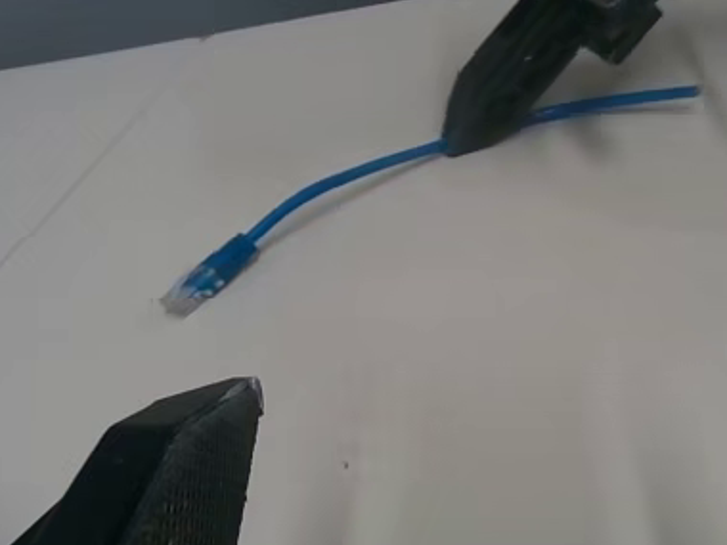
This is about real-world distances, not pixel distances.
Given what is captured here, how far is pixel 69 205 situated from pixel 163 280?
4.73 inches

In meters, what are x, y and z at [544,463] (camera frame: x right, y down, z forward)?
(0.049, 0.052, 0.199)

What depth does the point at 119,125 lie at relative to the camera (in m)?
0.488

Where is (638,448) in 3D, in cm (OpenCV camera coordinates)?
(7.4, 4.7, 19.3)

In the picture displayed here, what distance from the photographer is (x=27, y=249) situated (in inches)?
15.28

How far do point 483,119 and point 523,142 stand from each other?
2.2cm

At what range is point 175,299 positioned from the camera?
0.990 feet

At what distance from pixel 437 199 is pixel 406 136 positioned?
0.191 ft

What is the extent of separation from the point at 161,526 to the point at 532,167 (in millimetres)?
266

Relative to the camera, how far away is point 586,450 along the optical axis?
7.79 inches

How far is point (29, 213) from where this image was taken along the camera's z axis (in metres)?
0.423

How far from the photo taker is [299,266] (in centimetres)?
30.5

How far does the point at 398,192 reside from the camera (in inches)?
12.87

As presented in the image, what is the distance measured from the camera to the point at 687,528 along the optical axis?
17.1 cm

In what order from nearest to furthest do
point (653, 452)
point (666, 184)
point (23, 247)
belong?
point (653, 452) < point (666, 184) < point (23, 247)

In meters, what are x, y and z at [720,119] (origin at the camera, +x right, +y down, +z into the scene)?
(0.148, -0.064, 0.302)

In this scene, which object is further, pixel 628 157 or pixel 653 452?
pixel 628 157

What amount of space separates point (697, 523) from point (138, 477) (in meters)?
0.149

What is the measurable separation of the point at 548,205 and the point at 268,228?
11.3 cm

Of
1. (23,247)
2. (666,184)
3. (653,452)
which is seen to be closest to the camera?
(653,452)

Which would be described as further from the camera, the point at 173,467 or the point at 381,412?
the point at 381,412

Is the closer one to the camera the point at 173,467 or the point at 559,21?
the point at 173,467

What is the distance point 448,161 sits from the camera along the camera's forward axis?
13.18 inches
